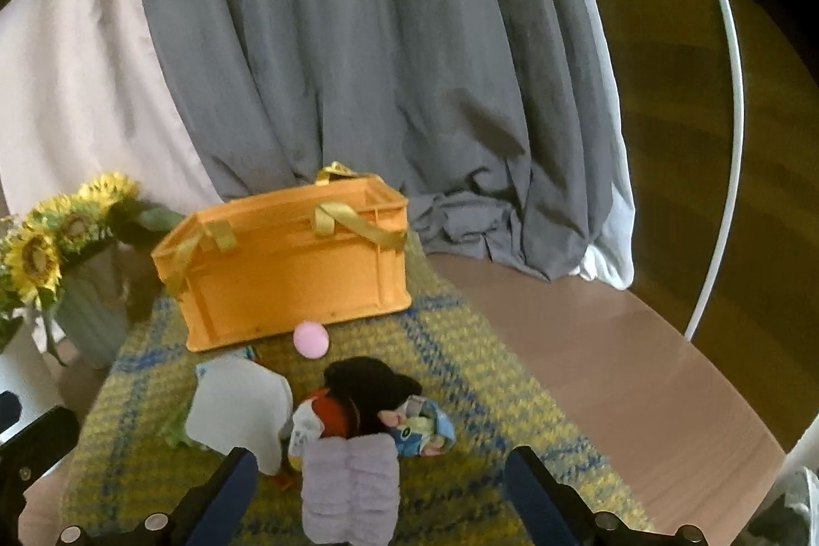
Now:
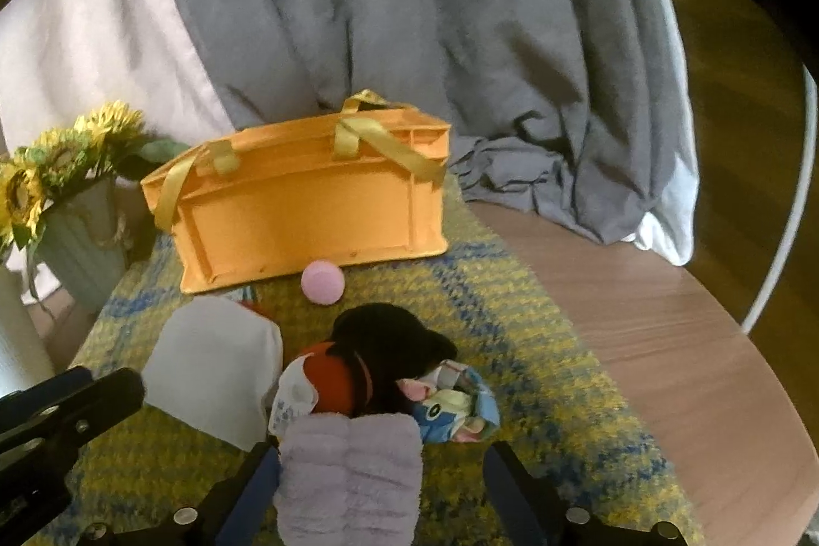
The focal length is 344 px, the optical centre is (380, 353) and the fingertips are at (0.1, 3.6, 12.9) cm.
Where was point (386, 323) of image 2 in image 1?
[365, 372]
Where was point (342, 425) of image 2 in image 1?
[342, 444]
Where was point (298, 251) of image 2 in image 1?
[288, 313]
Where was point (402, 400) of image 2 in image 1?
[382, 426]
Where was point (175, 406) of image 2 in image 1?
[213, 441]
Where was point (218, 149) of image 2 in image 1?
[219, 229]
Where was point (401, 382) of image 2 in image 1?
[380, 414]
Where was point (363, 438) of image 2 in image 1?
[358, 449]
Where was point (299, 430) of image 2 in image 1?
[312, 449]
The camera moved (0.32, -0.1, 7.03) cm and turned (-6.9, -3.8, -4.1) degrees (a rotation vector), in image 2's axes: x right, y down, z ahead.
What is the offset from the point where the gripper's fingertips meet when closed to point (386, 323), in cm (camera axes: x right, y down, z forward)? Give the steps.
In image 1: (365, 372)
Lens distortion: small
Without the rotation = (365, 372) rotated by (6.9, 3.8, 4.1) degrees = (388, 330)
Parallax in y = 330 - 323 = 7 px, too small to triangulate
Depth: about 20.4 cm
Right of the camera = (x - centre x) * depth / focal length = (386 - 380) * 20.4 / 344 = 0.4 cm
Down from the camera = (y - centre y) * depth / focal length = (323 - 353) * 20.4 / 344 = -1.8 cm
Offset = (right, down, depth) - fingertips = (0.4, -1.8, 20.4) - (0.1, 3.6, 12.9) = (0.3, -5.4, 7.5) cm
Between the fingers? no
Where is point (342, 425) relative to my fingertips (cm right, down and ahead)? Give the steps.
In image 1: (342, 444)
Lens distortion: small
Without the rotation = (342, 444) rotated by (6.9, 3.8, 4.1) degrees = (361, 398)
Parallax in y = 398 - 425 = -27 px
Pixels from centre = 398 - 353 = 45 px
Depth = (focal length * move down - pixels from centre * move ahead) / parallax = (344 * (-0.1) - 45 * 7.03) / (-27) = (-34.4 - 316.35) / (-27) = -350.75 / (-27) = 13.0 cm
Right of the camera = (x - centre x) * depth / focal length = (342 - 380) * 13.0 / 344 = -1.4 cm
Down from the camera = (y - centre y) * depth / focal length = (425 - 353) * 13.0 / 344 = 2.7 cm
Offset = (right, down, depth) - fingertips = (-1.4, 2.7, 13.0) - (0.1, 3.6, 12.9) = (-1.5, -0.9, 0.1) cm
Between the fingers? yes
